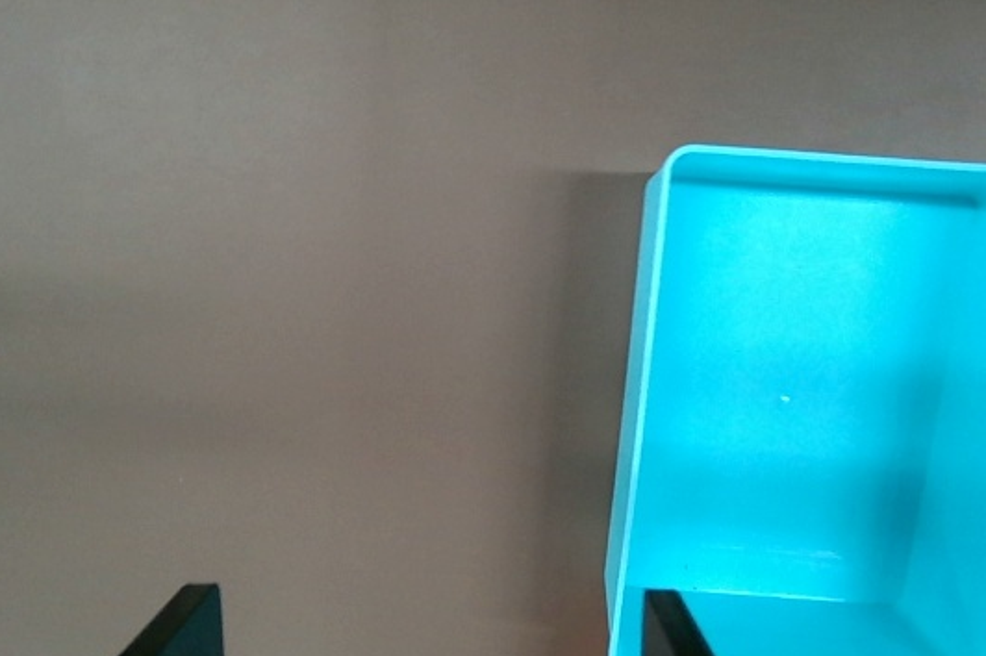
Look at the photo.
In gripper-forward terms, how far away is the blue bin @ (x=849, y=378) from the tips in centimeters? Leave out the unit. 33.4
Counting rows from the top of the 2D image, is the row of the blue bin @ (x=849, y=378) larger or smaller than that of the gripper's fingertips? smaller
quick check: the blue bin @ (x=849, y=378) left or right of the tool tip right
